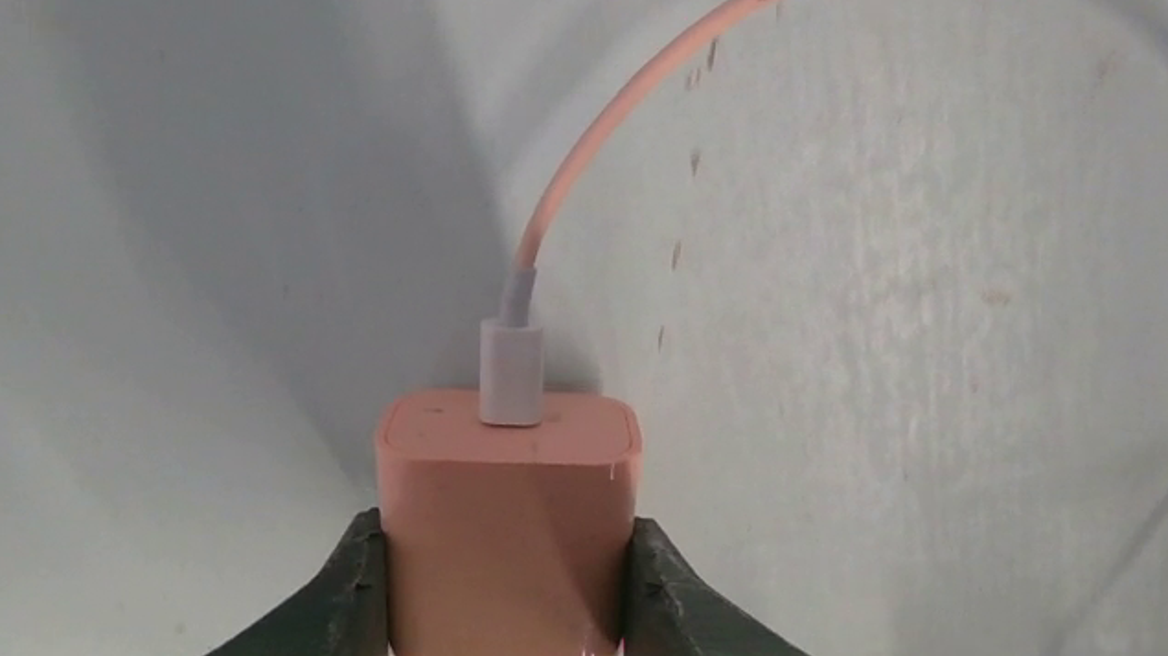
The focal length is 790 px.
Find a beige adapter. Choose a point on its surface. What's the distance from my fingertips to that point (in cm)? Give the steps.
Where the fingertips would meet: at (523, 534), depth ~ 14.9 cm
Beige adapter: at (506, 497), depth ~ 12.1 cm
Forward = object depth - fingertip depth = 12.1 - 14.9 = -2.8 cm
Right of the fingertips ~ -0.2 cm
Down from the fingertips ~ -0.9 cm
Straight-line distance = sqrt(forward**2 + right**2 + down**2) = sqrt((-2.8)**2 + (-0.2)**2 + (-0.9)**2) = 2.9 cm
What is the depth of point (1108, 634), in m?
0.168
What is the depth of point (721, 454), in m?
0.150
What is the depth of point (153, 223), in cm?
13.3
